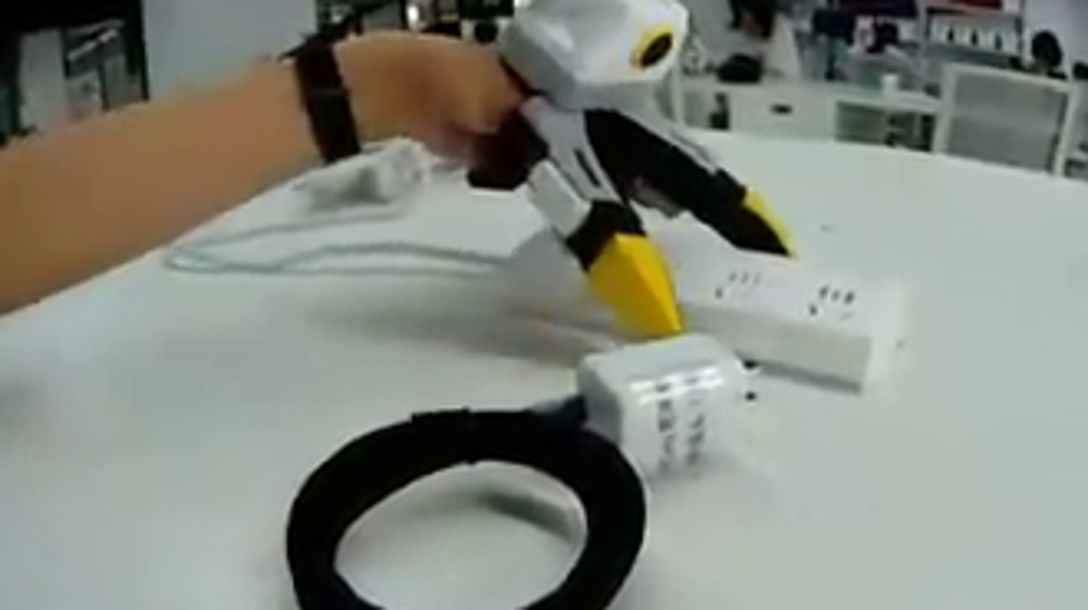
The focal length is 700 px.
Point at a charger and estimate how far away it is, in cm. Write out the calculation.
Pixel: (667, 400)
Endpoints: (616, 351), (710, 434)
Span in the image = √((710 − 616)² + (434 − 351)²) = 125 px
Physical span ≈ 4.1 cm
Depth = focal length × physical span ÷ span in the image = 700 × 4.1 ÷ 125 = 23.0 cm
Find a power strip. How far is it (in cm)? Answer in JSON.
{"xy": [806, 318], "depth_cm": 28.6}
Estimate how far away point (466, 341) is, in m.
0.351
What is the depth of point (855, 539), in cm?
19.9
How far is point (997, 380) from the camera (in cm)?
28.5
